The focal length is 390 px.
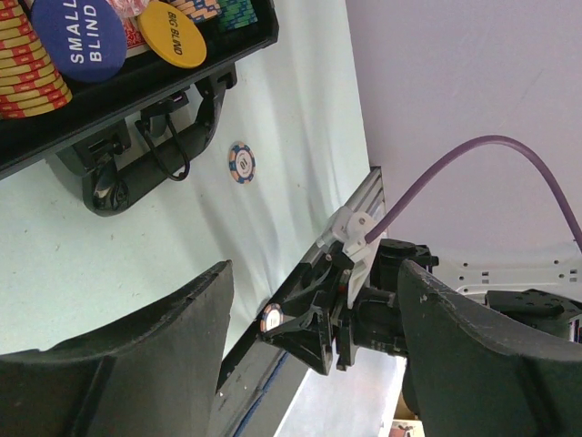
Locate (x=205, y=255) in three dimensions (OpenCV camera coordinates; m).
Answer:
(-0.075, 0.032, 0.351)

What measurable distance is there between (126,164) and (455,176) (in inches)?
25.96

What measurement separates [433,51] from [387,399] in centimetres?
75.8

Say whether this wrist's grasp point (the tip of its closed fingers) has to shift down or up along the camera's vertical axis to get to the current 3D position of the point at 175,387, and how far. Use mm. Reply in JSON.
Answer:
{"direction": "down", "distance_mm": 18}

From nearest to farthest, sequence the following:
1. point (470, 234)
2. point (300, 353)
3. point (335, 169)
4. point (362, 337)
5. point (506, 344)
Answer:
1. point (506, 344)
2. point (362, 337)
3. point (300, 353)
4. point (335, 169)
5. point (470, 234)

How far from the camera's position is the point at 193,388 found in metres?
0.100

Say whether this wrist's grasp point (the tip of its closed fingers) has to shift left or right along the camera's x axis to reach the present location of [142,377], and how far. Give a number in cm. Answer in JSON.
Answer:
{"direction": "left", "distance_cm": 3.6}

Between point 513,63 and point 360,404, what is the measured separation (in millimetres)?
662

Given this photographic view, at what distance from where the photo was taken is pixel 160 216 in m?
0.305

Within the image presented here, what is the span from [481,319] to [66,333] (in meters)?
0.241

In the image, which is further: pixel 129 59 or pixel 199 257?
pixel 199 257

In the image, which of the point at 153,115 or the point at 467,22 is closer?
the point at 153,115

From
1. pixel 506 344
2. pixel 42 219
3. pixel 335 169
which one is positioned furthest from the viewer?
pixel 335 169

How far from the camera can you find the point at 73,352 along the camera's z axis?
6.7 cm

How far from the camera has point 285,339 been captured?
380 millimetres

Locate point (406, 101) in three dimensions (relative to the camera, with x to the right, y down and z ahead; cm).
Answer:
(22.2, -22.3, 73.1)

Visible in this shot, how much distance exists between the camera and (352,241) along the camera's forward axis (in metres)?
0.314

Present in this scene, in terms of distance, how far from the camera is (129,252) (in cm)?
28.2

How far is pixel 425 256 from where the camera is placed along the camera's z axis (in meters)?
0.494

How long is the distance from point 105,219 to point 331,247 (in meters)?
0.164

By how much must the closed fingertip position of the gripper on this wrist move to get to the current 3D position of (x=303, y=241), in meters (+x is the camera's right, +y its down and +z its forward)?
(0.008, 0.011, 0.371)

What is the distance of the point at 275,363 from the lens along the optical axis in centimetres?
45.0

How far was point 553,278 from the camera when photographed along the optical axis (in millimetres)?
438

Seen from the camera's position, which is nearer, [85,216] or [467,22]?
[85,216]

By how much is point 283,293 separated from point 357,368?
0.322 meters

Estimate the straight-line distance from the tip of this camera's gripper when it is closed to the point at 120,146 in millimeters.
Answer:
144

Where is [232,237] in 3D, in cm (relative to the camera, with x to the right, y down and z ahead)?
(-5.6, 1.8, 38.4)
